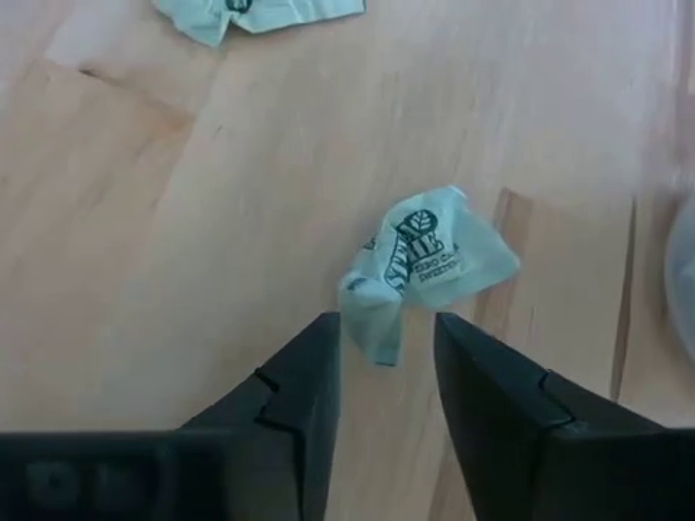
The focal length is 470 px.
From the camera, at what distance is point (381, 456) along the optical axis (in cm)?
11.3

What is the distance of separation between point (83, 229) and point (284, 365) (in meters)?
0.07

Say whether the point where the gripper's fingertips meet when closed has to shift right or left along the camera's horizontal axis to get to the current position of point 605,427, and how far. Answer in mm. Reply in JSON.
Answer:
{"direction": "right", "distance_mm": 20}

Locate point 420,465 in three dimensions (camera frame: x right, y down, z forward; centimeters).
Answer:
(1.8, 4.9, 11.4)

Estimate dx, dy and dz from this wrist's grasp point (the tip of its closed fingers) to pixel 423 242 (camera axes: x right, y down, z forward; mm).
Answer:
(8, -22, 12)

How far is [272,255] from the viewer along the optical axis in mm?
120

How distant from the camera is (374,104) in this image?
5.39 inches

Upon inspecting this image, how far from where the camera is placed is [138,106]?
123mm

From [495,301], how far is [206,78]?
10.0 centimetres

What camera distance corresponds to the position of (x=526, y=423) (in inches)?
2.49

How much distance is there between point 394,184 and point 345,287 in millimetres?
36

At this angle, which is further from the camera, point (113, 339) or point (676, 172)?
point (676, 172)

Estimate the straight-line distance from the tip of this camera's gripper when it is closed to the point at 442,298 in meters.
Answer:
0.02

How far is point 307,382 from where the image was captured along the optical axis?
0.07 metres

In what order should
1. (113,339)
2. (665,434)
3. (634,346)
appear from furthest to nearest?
1. (634,346)
2. (113,339)
3. (665,434)

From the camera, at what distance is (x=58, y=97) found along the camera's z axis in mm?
120

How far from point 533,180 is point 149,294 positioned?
0.365 feet

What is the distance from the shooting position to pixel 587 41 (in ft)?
0.52

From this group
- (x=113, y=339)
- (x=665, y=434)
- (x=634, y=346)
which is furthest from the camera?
(x=634, y=346)

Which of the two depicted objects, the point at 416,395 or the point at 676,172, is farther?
the point at 676,172

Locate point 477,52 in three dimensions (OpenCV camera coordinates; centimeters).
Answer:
(4.1, -6.6, 14.9)

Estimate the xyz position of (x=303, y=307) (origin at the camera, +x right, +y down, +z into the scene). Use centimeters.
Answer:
(-1.1, 1.2, 11.8)

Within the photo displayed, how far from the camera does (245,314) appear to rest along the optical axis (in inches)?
4.53

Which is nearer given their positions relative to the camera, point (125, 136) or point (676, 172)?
point (125, 136)

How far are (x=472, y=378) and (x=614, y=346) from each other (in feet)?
0.24

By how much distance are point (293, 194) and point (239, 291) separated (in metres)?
0.03

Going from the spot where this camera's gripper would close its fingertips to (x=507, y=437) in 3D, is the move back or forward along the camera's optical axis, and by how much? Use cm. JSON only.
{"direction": "back", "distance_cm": 4.0}
